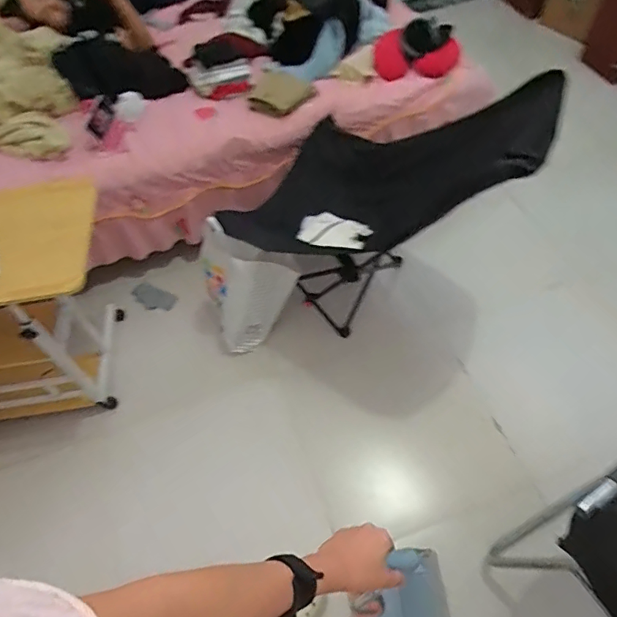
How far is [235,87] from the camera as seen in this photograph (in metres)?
1.759

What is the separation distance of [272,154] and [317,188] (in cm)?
24.1

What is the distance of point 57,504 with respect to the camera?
5.347ft

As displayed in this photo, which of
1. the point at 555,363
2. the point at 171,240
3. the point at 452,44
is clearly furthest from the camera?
the point at 171,240

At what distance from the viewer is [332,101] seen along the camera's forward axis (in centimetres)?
169.1

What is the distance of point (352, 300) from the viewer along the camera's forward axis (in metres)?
1.709

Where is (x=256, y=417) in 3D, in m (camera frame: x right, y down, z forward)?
(-0.193, 0.406, 1.783)

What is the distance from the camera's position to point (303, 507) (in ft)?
5.507

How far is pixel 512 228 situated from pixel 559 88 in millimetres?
656

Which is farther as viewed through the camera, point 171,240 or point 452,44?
point 171,240

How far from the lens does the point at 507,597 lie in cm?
123.0

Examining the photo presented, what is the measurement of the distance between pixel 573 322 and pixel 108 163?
5.431 feet

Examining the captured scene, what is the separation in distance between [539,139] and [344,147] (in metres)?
0.687

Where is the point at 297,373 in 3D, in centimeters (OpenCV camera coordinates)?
(-4.0, 24.0, 177.2)

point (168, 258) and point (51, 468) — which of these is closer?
point (51, 468)

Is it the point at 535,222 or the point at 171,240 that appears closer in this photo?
the point at 535,222

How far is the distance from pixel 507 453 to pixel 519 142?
928 millimetres

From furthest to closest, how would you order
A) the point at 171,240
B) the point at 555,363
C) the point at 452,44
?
the point at 171,240, the point at 452,44, the point at 555,363

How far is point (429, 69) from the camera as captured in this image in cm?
169.0

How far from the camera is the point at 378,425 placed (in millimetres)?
1699

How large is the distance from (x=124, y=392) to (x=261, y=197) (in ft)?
2.900

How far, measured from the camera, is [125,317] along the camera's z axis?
178.3cm

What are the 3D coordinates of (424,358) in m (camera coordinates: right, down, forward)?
(0.411, 0.179, 1.691)
